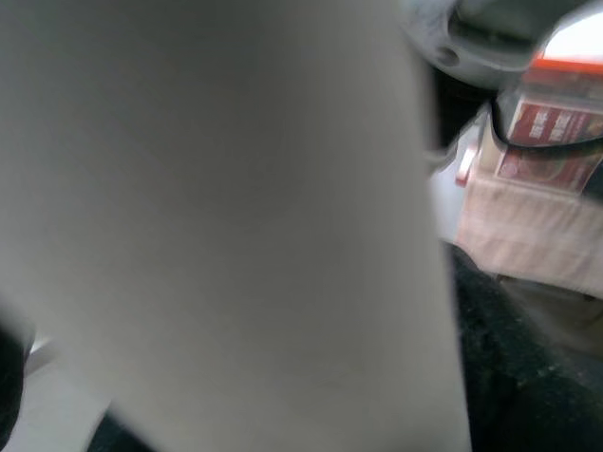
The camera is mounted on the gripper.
Operator: what depth is the leg at <216, 216> at
[inches] Answer in a sentence.
Robot: The distance from the camera to the leg at <216, 216> is 3.1 inches.
Operator: For this image, is the camera closer to the surface at <418, 249> or not, when compared with the surface at <254, 175>?
Robot: yep
Operator: How far off is the surface at <362, 92> from whoever took this picture (inches)? Answer in a sentence.
Robot: The camera's distance to the surface at <362, 92> comes out to 2.1 inches.
Operator: Say how far the leg at <216, 216> is from the surface at <362, 92>. [inches] Answer in a sentence.
Robot: The distance separating the leg at <216, 216> and the surface at <362, 92> is roughly 1.5 inches.
Operator: Camera distance of the surface at <235, 51> (inches)? Answer in a sentence.
Robot: Looking through the camera, the surface at <235, 51> is about 2.6 inches away.
Operator: how far the surface at <235, 51> from the surface at <340, 236>
[inches] Answer in a sentence.
Robot: Measured in 3D, the distance from the surface at <235, 51> to the surface at <340, 236> is 1.4 inches.
Operator: the depth at the surface at <295, 177> (inches)? Answer in a sentence.
Robot: The surface at <295, 177> appears at a camera distance of 2.9 inches.
